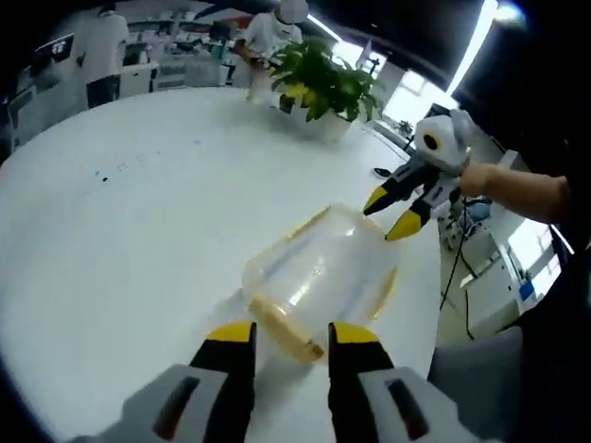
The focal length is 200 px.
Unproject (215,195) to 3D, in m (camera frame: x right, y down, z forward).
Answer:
(-0.120, -0.040, 0.280)

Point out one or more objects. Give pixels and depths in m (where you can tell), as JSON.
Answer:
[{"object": "clear plastic container", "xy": [320, 280]}, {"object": "potted green plant", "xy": [324, 81], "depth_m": 0.450}, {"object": "round white table", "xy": [134, 213], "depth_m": 0.201}]

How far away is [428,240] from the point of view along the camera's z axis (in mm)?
474

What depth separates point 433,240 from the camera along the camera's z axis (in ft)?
1.618

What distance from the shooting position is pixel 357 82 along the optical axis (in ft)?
1.443

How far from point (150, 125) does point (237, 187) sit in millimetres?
331

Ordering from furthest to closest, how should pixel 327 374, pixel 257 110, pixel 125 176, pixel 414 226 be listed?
pixel 257 110
pixel 125 176
pixel 414 226
pixel 327 374

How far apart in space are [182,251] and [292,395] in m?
0.193

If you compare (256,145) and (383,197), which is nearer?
(383,197)

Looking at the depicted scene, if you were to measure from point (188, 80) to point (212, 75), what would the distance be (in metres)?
0.307

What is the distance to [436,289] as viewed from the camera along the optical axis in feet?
1.105

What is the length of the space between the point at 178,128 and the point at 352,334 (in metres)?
0.510

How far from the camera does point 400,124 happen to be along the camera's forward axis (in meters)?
3.573

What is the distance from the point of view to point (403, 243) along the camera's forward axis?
39.7 centimetres

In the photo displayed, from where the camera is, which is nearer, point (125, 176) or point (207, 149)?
point (125, 176)

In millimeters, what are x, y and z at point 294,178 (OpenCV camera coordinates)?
(-2, -85, 392)

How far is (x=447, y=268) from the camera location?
7.159 ft

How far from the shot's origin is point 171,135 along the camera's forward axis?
13.87 inches
